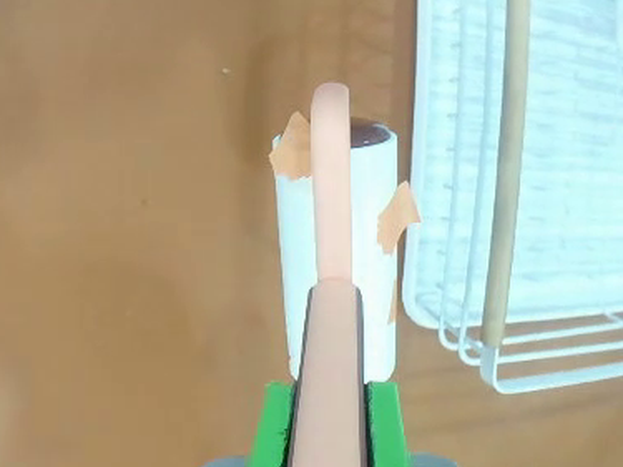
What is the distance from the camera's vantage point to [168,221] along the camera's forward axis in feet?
1.344

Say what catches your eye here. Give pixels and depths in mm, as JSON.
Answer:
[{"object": "rack", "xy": [607, 165], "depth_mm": 517}, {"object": "table", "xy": [75, 183], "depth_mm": 385}, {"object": "lint roller", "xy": [331, 226], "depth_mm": 161}]

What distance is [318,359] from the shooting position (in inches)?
5.53

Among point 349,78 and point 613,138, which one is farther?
point 613,138

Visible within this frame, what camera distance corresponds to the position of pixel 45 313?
0.393 m

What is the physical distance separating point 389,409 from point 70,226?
0.318 metres

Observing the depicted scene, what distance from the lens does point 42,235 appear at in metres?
0.384

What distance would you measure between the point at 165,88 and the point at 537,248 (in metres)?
0.335

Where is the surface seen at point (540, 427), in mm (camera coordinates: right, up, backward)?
(229, -193, -550)

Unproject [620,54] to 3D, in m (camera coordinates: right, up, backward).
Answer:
(0.290, 0.172, -0.501)

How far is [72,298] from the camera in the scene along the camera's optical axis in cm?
39.7

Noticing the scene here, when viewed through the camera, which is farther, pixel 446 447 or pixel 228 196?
pixel 446 447

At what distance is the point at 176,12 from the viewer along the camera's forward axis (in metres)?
0.386

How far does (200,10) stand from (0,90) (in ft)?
0.477

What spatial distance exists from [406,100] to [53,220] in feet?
0.885

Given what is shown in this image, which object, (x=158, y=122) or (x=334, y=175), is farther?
(x=158, y=122)

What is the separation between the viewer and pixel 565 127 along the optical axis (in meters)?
0.493

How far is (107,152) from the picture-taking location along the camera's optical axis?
38.9cm
